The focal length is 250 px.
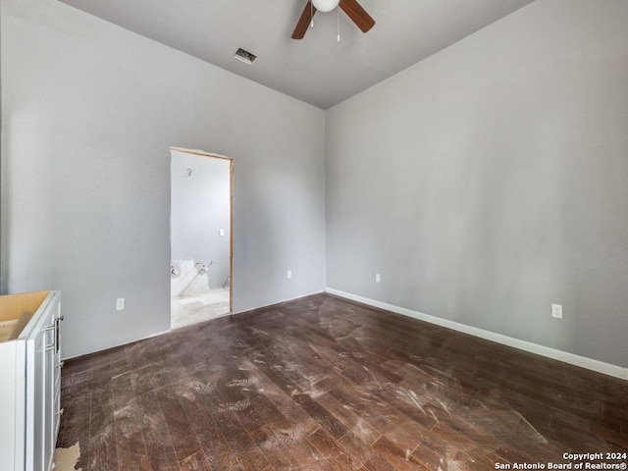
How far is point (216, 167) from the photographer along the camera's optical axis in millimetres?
4887

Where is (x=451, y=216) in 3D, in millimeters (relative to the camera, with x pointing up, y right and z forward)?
(221, 1594, 2932)

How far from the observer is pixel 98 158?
2.44 meters

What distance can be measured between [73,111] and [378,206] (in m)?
3.49

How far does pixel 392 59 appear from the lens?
3.08 m

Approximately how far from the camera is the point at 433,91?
3.04m

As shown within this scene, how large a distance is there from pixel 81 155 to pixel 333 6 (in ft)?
8.44

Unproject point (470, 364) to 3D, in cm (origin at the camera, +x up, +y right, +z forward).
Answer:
(-114, 138, 223)

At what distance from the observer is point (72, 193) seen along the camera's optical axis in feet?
7.60

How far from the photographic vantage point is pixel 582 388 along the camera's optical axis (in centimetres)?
190

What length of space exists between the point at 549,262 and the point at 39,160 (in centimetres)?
459

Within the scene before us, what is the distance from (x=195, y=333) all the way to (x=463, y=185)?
136 inches

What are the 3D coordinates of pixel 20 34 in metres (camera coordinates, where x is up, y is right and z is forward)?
(1.66, -2.43, 2.10)

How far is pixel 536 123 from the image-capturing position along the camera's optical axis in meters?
2.35

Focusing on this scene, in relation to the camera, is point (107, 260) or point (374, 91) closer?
point (107, 260)

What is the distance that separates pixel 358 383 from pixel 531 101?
296 centimetres

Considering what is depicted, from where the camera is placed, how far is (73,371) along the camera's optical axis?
7.00ft

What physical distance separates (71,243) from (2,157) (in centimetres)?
81

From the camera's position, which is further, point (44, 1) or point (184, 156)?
point (184, 156)

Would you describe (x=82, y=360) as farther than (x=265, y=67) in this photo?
No

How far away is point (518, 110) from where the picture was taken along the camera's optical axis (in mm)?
2438

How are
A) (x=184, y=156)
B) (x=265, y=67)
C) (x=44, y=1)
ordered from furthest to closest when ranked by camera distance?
(x=184, y=156) > (x=265, y=67) > (x=44, y=1)

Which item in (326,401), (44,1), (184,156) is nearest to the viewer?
(326,401)
